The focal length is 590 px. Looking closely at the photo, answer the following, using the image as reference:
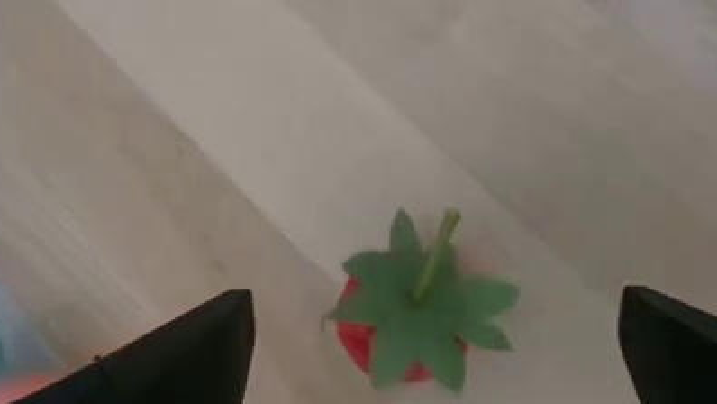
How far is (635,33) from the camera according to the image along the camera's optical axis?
0.133 metres

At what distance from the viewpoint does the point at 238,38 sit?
0.168 metres

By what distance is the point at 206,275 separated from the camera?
177 millimetres

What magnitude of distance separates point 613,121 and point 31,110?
17.8cm

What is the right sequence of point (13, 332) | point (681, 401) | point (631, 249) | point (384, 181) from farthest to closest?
point (13, 332) > point (384, 181) > point (631, 249) > point (681, 401)

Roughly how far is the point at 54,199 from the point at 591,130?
16.6 cm

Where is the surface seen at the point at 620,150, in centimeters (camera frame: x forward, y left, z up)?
(13.6, -6.2, 1.2)

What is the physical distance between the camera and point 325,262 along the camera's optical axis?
0.163m

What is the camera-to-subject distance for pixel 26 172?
19.8 centimetres

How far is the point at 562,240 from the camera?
5.56 inches

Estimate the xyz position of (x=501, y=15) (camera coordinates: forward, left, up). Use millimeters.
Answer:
(143, -35, 46)

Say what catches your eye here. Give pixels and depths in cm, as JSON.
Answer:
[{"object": "red strawberry", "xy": [413, 327], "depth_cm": 13.4}]

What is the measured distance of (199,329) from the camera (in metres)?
0.086

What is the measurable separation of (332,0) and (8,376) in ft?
0.466

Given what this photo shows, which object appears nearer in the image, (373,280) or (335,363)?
(373,280)

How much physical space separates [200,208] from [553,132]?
10.3 cm

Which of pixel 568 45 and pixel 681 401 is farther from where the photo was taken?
pixel 568 45

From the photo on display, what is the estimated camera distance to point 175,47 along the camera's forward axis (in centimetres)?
17.5
